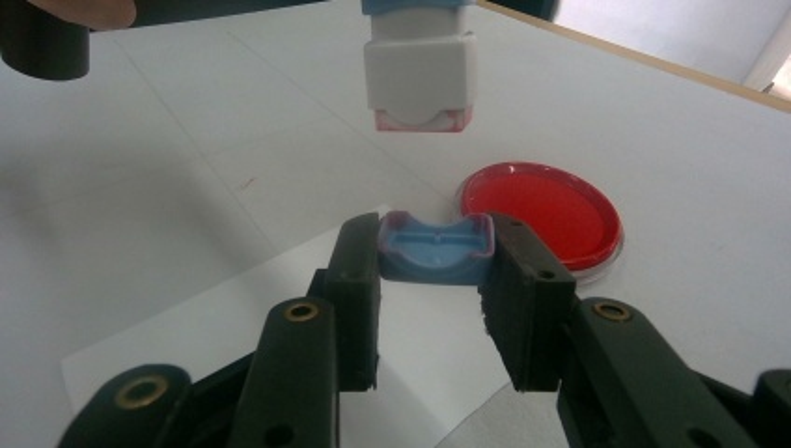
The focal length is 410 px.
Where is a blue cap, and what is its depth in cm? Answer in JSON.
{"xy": [435, 247], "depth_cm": 8.1}
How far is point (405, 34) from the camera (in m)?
0.088
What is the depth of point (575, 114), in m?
0.300
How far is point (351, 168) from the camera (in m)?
0.237
